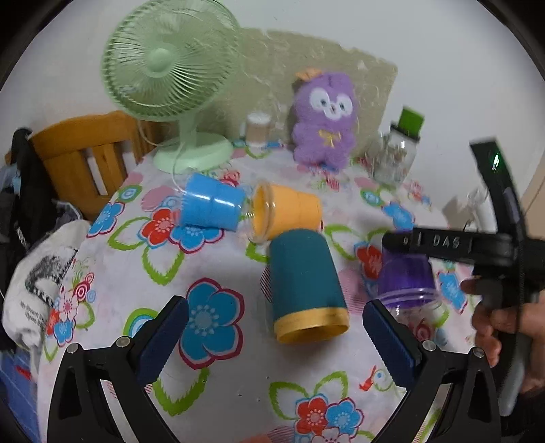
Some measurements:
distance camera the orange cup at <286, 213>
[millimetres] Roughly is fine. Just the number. 228
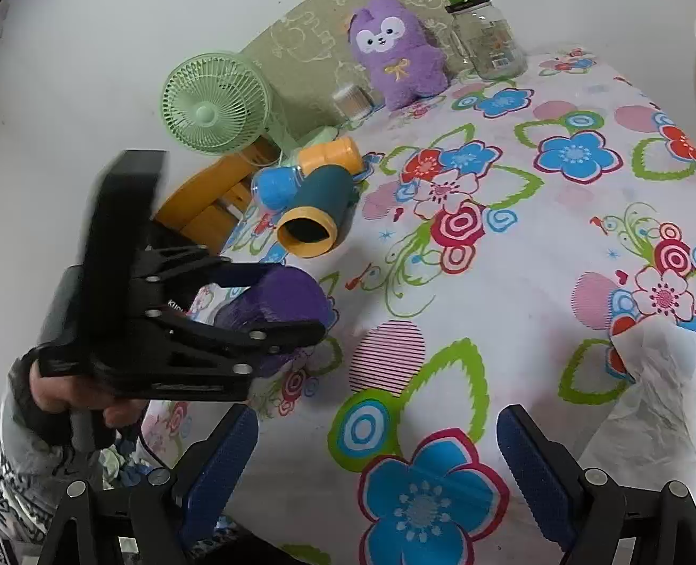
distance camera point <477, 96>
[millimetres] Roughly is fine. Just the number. 395
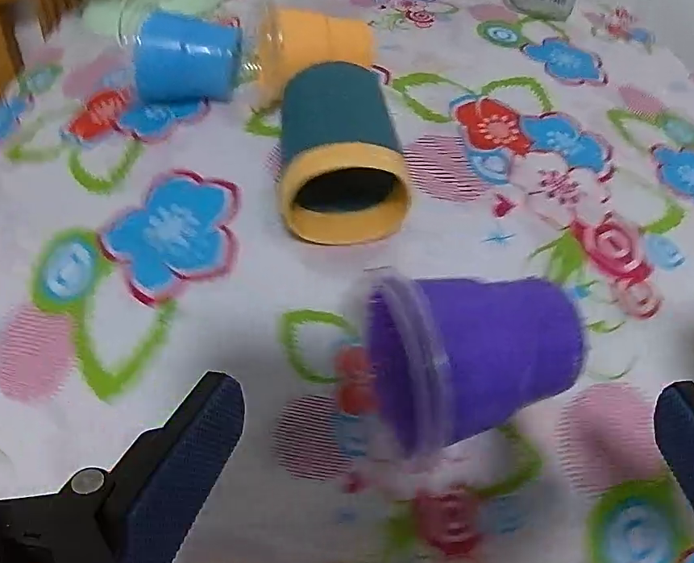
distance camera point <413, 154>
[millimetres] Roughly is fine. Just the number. 312
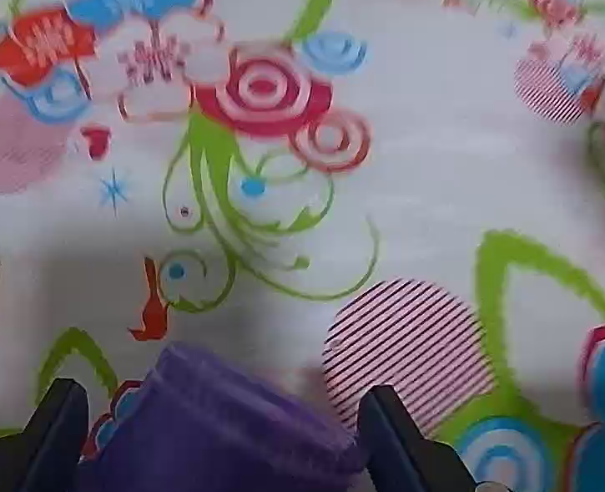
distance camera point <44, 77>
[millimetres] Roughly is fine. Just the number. 217
